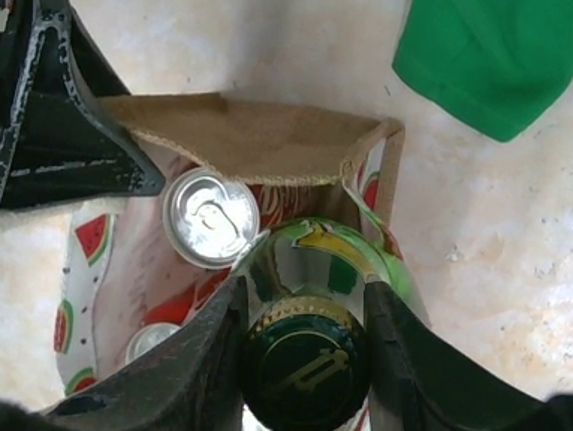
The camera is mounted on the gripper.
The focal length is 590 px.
Input: Checking: how far is the spot at pixel (60, 107) from my camera right now?
Output: Close to 230 millimeters.
Input: Work out how far the spot at pixel (29, 27) is from the camera's viewpoint.
Output: Its depth is about 204 millimeters.
Input: is the spot at pixel (124, 78) further away than 700 millimeters from cam
Yes or no?
Output: no
